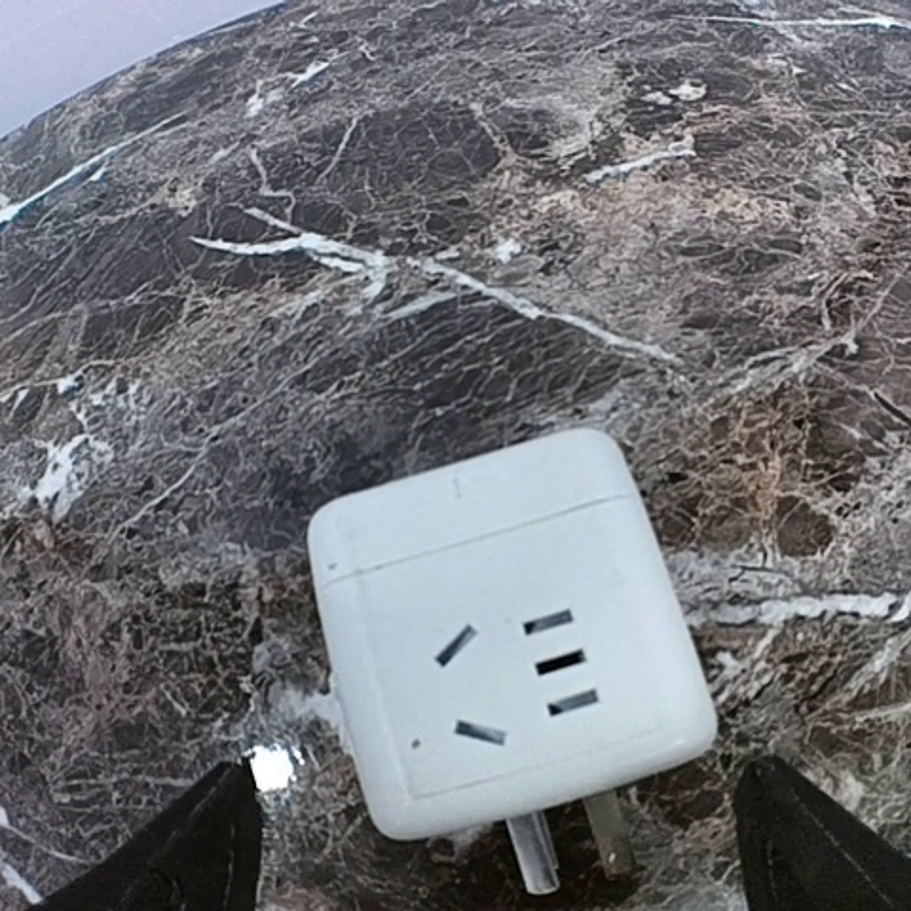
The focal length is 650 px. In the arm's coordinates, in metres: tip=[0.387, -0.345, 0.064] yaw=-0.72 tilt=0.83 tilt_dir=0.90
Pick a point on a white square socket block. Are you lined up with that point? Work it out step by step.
White square socket block: pixel (513, 655)
Spot straight below the gripper: (507, 803)
Gap right in the picture ≈ 0.002 m
Gap up in the picture ≈ 0.024 m
Picture right, in the arm's axes = (cos(yaw), sin(yaw)) = (cos(-0.72), sin(-0.72)) = (0.752, -0.659)
Picture up, in the arm's axes = (-sin(yaw), cos(yaw)) = (0.659, 0.752)
Move = gap right * picture right + gap up * picture up = 0.002 * (0.752, -0.659) + 0.024 * (0.659, 0.752) = (0.017, 0.017) m
Goal = tip + move = (0.387, -0.345) + (0.017, 0.017) = (0.404, -0.328) m
Length of the move = sqrt(0.017^2 + 0.017^2) = 0.024 m
Lined up (within 0.02 m)? 0.024 >= 0.02, so no
